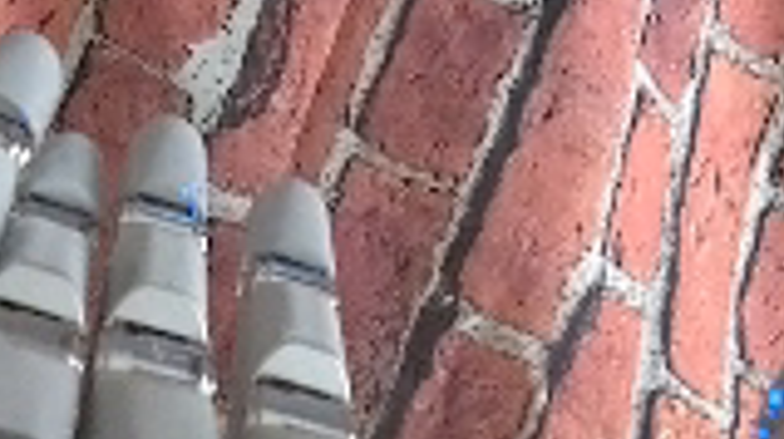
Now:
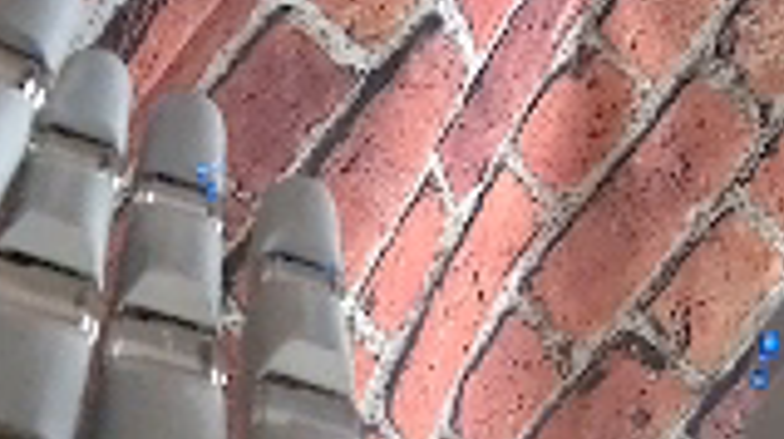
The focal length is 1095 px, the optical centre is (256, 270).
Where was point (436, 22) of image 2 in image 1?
out of view
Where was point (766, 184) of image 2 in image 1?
out of view
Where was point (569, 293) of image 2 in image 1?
out of view
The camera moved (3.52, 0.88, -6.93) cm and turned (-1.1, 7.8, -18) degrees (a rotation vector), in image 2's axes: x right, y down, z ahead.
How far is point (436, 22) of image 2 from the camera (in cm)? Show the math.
In image 1: out of view, so can't triangulate
Depth by eye ≈ 61.7 cm
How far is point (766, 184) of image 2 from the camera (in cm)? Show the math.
In image 1: out of view, so can't triangulate
Depth by eye ≈ 71.4 cm
